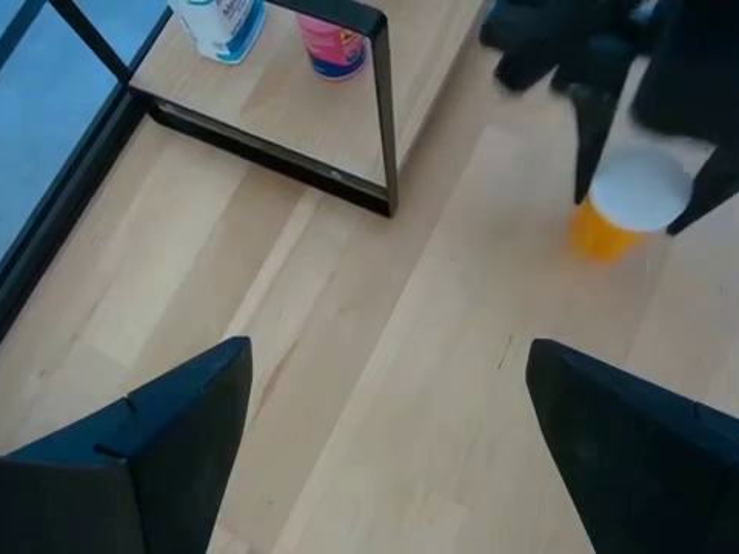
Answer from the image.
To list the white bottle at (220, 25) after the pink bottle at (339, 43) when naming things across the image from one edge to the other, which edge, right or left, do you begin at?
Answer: right
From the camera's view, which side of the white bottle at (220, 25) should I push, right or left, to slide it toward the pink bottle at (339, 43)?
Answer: left
